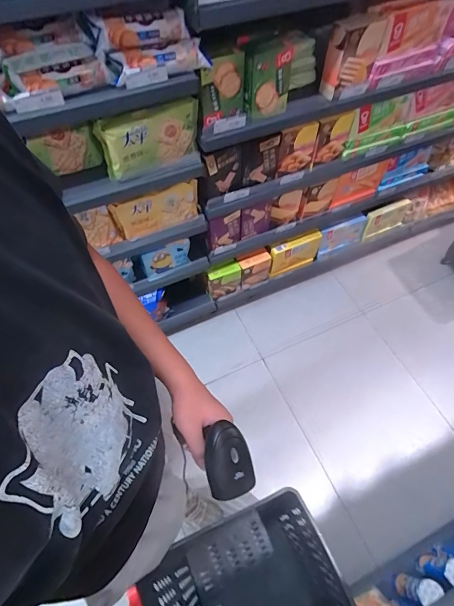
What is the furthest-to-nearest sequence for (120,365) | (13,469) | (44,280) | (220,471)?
(220,471)
(120,365)
(44,280)
(13,469)

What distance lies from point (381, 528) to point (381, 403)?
49.2 centimetres

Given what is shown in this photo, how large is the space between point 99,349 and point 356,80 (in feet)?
3.64

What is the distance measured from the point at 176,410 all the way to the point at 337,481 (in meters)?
1.21

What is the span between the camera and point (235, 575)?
1189 mm

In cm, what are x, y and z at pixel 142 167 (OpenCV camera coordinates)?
(-23.1, -37.2, 95.3)

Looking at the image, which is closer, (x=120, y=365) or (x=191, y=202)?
(x=120, y=365)

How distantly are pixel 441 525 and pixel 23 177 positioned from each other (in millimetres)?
1638

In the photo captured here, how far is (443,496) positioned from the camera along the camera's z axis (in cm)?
133.3

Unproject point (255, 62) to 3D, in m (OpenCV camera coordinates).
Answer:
(0.071, -0.598, 0.865)

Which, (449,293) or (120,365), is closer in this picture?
(120,365)

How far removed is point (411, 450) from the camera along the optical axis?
4.824 feet

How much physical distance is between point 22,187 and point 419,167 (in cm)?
171.3

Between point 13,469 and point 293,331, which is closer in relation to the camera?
point 13,469

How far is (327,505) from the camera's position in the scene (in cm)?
134.9

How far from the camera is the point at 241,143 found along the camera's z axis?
103.9 centimetres

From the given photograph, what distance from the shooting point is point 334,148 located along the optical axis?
123.3 cm

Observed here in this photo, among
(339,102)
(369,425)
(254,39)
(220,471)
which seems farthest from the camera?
(369,425)

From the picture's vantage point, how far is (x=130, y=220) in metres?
1.11

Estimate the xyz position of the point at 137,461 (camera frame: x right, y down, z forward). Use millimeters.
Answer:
(-107, 190, 417)

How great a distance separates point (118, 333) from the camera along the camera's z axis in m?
0.36

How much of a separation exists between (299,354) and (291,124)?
3.362ft

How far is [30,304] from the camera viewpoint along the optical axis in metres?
0.25
